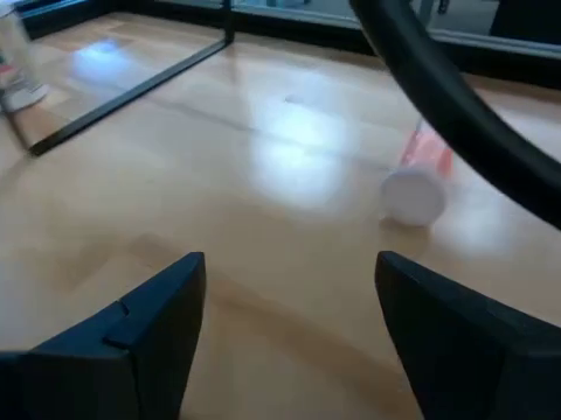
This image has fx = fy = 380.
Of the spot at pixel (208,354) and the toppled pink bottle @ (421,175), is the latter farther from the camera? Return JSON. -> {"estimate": true}
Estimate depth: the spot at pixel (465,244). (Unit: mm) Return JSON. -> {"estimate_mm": 152}
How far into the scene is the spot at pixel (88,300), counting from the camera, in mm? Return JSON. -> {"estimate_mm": 136}
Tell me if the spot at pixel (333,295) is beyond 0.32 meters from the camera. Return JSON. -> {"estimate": false}
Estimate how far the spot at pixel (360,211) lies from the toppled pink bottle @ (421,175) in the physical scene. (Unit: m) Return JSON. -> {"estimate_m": 0.03}
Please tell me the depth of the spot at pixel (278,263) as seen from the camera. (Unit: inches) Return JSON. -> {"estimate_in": 6}
